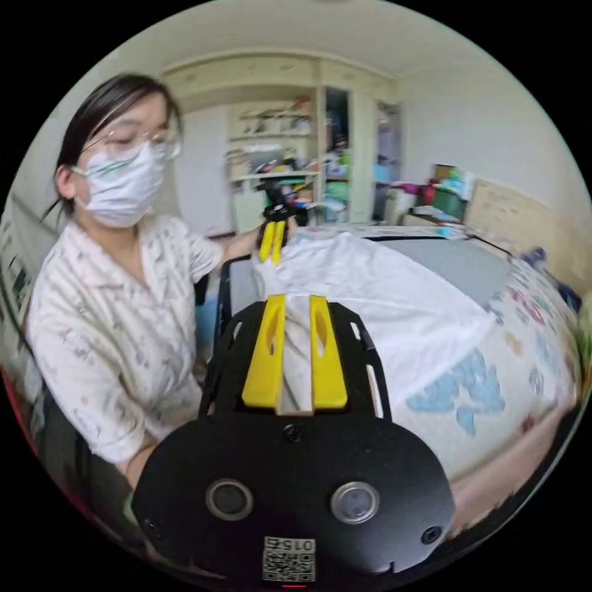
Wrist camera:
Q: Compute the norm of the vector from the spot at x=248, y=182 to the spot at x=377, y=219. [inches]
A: ~77.9 inches
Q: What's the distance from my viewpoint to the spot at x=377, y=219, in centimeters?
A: I'd estimate 245.7 centimeters.
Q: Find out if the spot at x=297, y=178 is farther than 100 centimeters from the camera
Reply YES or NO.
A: YES
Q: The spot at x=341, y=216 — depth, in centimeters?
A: I'd say 230.7 centimeters.
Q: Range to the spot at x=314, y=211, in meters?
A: I'd say 2.003 meters.
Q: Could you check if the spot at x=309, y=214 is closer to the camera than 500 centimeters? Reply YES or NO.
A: YES
